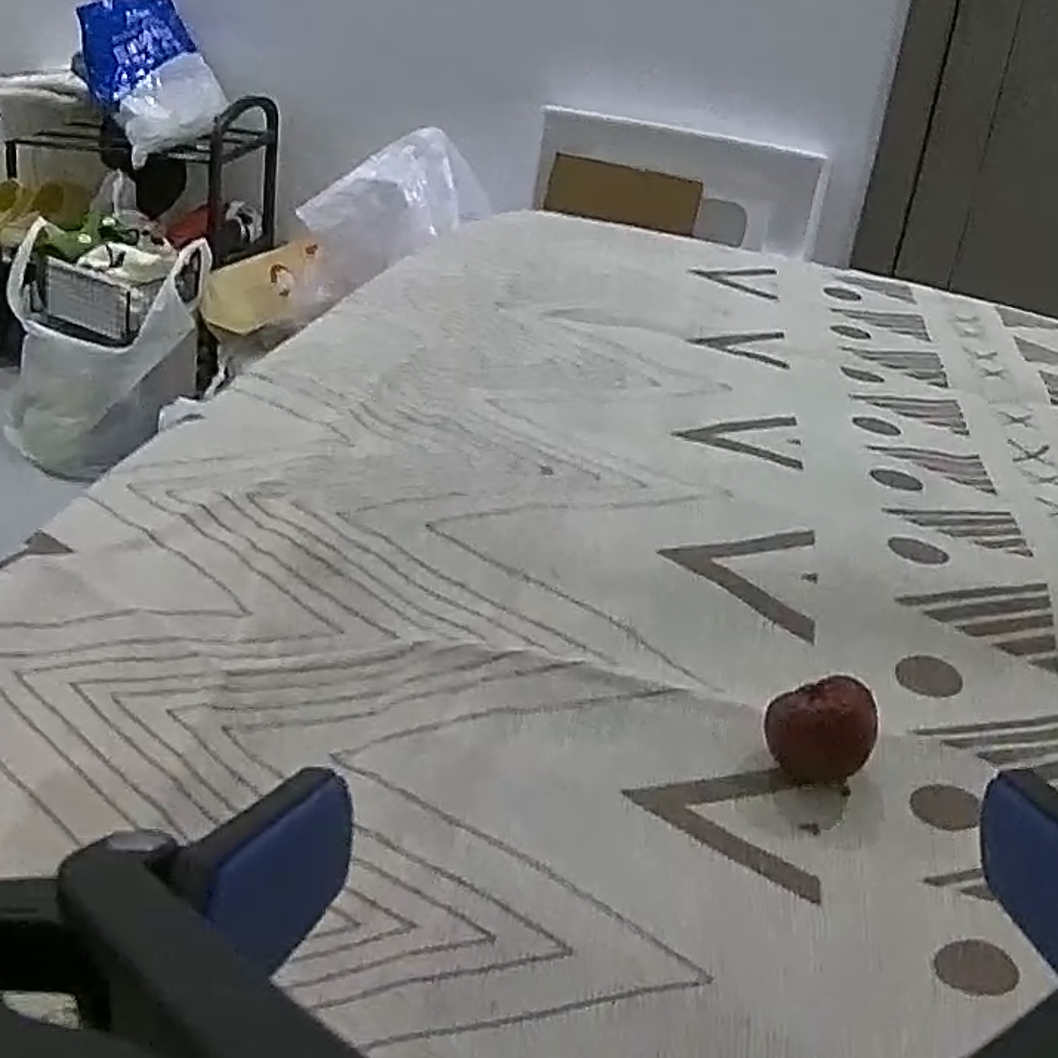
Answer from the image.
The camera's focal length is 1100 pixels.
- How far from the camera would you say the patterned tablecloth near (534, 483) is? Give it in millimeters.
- It's about 324 mm away.
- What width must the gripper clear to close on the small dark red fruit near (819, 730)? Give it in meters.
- It measures about 0.025 m.
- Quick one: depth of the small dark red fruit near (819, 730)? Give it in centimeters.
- Close to 23.5 cm.
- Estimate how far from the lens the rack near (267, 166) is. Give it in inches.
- About 68.9 in from the camera.
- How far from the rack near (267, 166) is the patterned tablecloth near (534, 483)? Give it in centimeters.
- Roughly 168.3 cm in a straight line.
